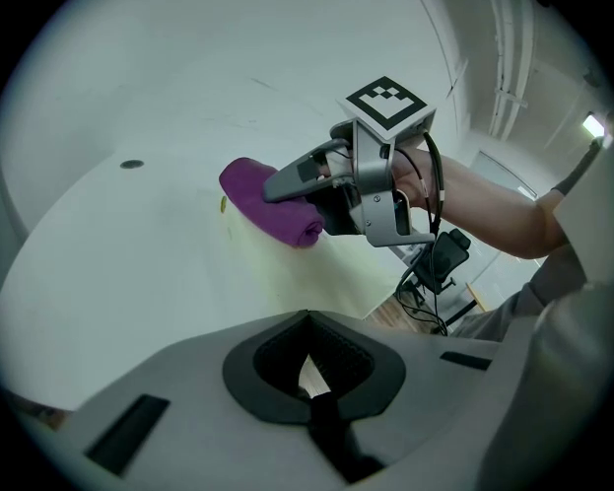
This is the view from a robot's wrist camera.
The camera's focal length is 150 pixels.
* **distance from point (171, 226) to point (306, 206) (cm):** 21.2
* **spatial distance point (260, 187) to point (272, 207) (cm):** 3.2
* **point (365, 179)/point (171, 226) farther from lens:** point (171, 226)
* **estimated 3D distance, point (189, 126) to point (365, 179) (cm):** 55.9
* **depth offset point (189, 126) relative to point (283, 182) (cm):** 16.5
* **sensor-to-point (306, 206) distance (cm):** 16.6
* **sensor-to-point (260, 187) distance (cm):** 17.3
